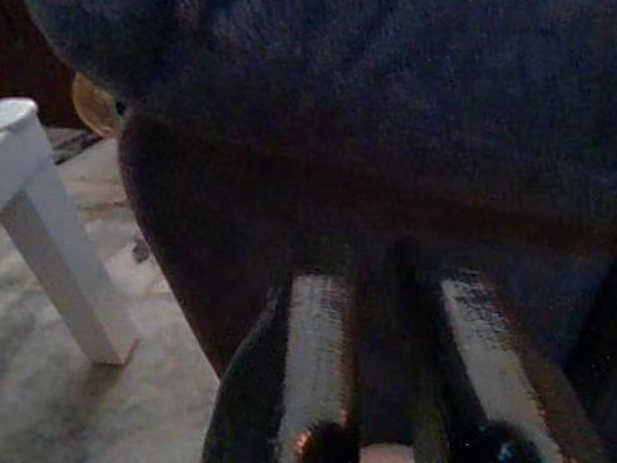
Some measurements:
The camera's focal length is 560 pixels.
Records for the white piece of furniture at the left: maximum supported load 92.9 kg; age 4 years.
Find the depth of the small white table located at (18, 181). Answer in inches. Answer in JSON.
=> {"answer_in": 19.5}
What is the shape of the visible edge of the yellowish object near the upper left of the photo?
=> Its visible edge is rounded.
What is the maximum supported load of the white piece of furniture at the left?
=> 92.9 kg
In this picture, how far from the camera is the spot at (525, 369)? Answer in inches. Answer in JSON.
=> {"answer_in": 2.4}
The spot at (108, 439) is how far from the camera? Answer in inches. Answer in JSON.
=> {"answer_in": 25.1}
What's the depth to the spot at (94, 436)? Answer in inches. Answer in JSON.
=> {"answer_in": 25.3}
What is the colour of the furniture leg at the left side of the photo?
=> White
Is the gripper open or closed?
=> The gripper is open, with a gap between its two fingers.
